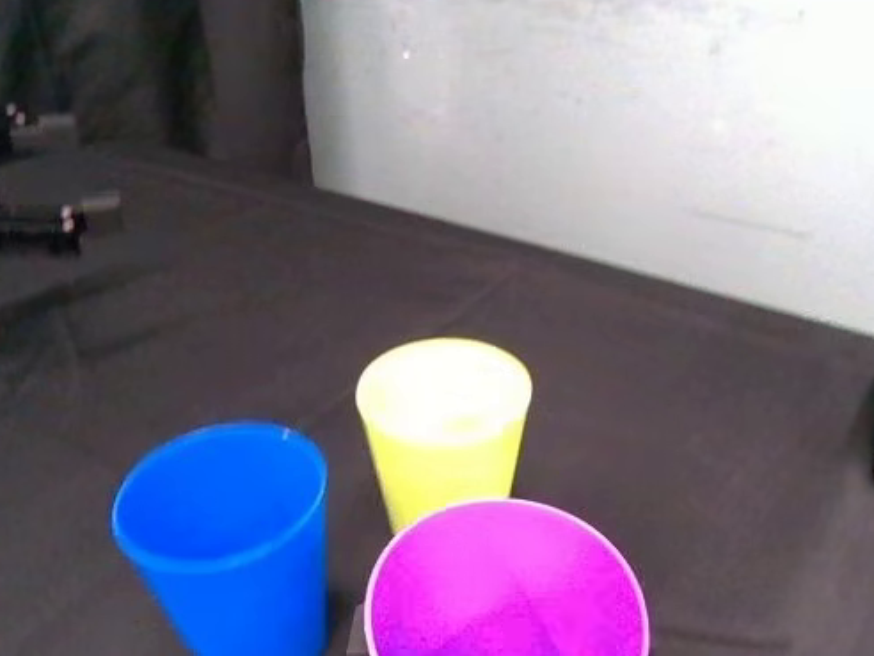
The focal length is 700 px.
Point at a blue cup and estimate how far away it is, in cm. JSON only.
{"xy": [219, 512], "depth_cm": 25.3}
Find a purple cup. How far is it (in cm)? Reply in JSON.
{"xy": [507, 614], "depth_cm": 18.2}
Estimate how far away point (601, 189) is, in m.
0.789
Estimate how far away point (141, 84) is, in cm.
79.4
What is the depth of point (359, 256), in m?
0.546
